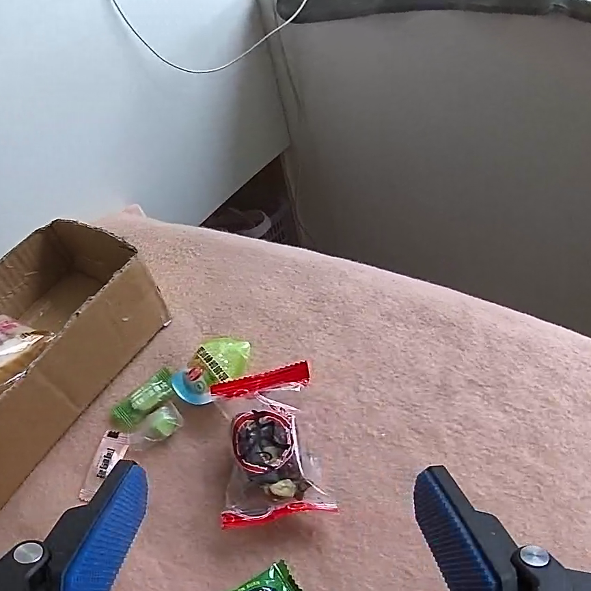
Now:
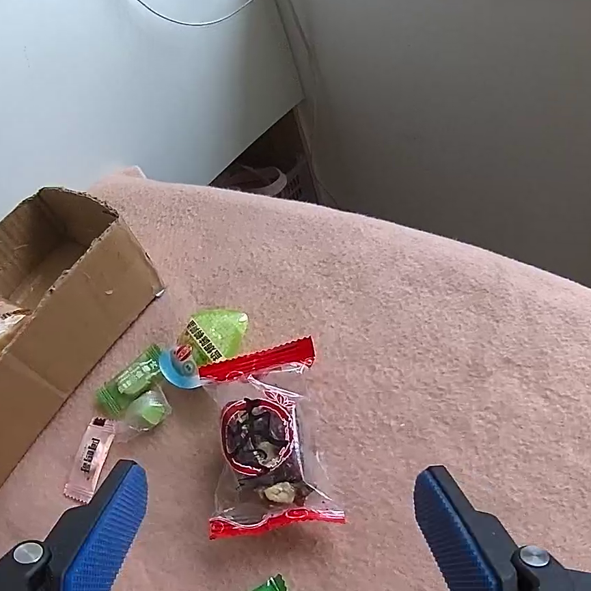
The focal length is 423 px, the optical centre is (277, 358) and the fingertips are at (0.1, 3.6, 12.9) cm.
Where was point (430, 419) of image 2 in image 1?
[406, 429]
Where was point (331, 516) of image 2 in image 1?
[326, 508]
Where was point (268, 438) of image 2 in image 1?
[272, 443]
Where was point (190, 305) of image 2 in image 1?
[195, 334]
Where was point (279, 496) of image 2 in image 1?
[282, 491]
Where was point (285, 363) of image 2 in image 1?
[284, 382]
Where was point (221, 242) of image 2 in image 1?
[223, 280]
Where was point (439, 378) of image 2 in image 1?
[413, 396]
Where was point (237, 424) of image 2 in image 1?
[246, 431]
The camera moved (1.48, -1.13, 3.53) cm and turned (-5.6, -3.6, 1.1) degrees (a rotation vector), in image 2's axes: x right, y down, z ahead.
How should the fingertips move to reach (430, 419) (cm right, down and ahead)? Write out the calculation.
Match in image 1: (406, 429)
Lens distortion: small
Corrected for the turn = (406, 429) rotated by (5.6, 3.6, -1.1) degrees = (435, 385)
Shift in y = 385 - 419 = -34 px
Pixels from centre = 385 - 358 = 27 px
Depth = (focal length · move down - pixels from centre · move ahead) / shift = (423 · (-1.13) - 27 · 3.53) / (-34) = (-477.99 - 95.31) / (-34) = -573.3 / (-34) = 16.9 cm
Right of the camera ≈ 6.4 cm
Down from the camera ≈ 2.6 cm
From the fingertips = (right, down, depth) - fingertips = (6.4, 2.6, 16.9) - (0.1, 3.6, 12.9) = (6.3, -1.0, 4.0) cm
Would the fingertips close on that exact spot? no
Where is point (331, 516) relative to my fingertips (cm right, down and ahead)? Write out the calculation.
Match in image 1: (326, 508)
Lens distortion: small
Corrected for the turn = (326, 508) rotated by (5.6, 3.6, -1.1) degrees = (354, 463)
Shift in y = 463 - 516 = -53 px
Pixels from centre = 463 - 358 = 105 px
Depth = (focal length · move down - pixels from centre · move ahead) / shift = (423 · (-1.13) - 105 · 3.53) / (-53) = (-477.99 - 370.65) / (-53) = -848.64 / (-53) = 16.0 cm
Right of the camera ≈ 2.2 cm
Down from the camera ≈ 6.4 cm
From the fingertips = (right, down, depth) - fingertips = (2.2, 6.4, 16.0) - (0.1, 3.6, 12.9) = (2.1, 2.8, 3.1) cm
Would the fingertips close on that exact spot? no
